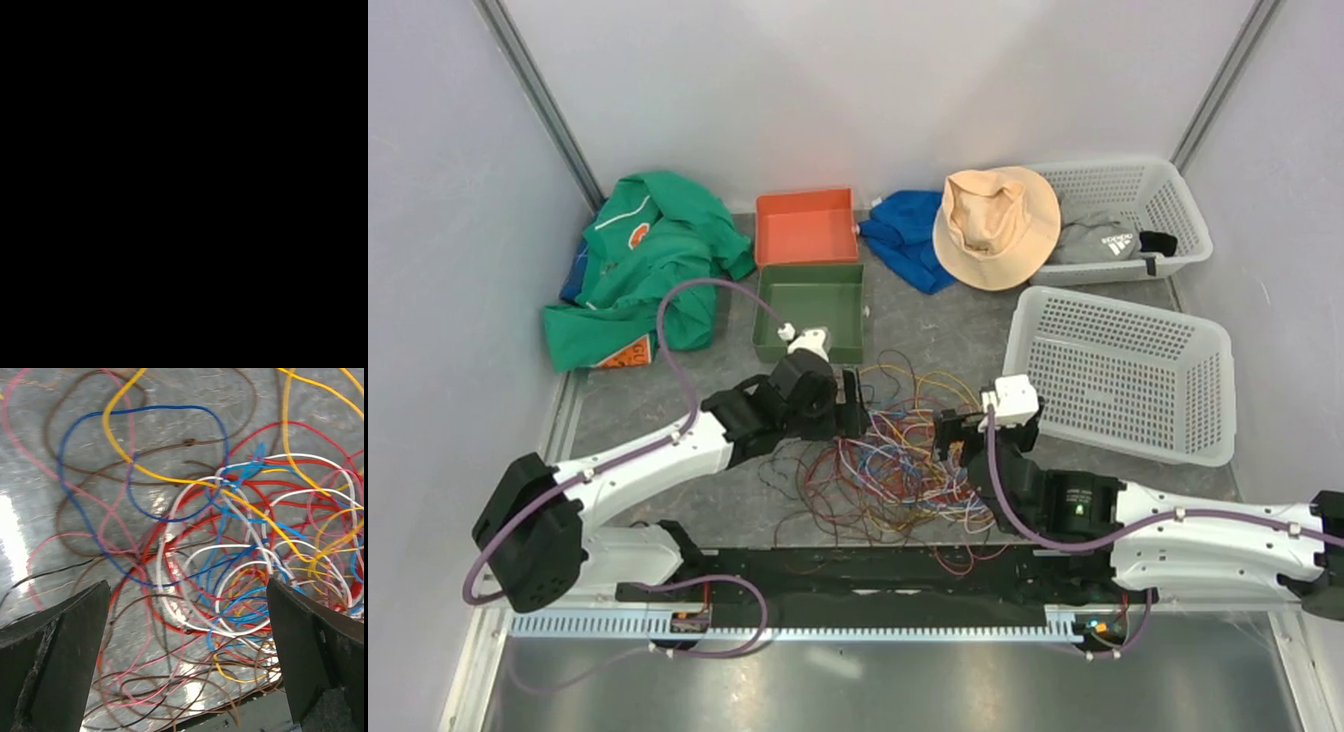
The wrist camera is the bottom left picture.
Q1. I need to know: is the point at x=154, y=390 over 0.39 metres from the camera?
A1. nope

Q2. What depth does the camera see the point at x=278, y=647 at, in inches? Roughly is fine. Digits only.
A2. 5

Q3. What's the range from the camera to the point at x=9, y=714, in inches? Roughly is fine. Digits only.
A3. 3

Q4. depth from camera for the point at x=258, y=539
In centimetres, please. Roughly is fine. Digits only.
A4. 25

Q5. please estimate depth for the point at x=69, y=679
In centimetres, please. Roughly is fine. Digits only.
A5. 10

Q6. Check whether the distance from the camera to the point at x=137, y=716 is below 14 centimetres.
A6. nope

